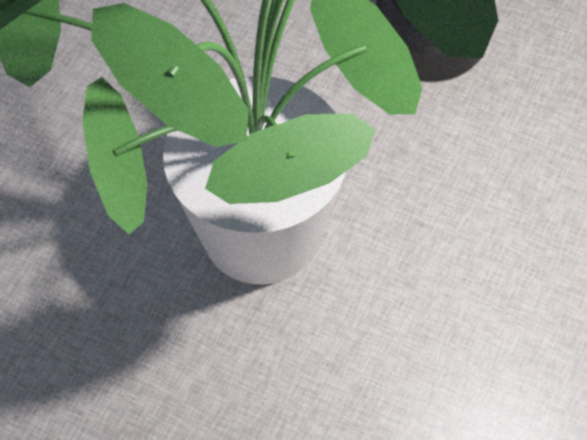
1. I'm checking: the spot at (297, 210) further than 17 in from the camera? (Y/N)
Y
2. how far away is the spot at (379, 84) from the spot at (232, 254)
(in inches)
5.4
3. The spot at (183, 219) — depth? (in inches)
32.6
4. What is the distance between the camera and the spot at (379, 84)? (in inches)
27.4
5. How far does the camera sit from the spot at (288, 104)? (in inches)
29.8
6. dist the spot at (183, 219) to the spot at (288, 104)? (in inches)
4.6
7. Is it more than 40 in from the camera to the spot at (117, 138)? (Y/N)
N
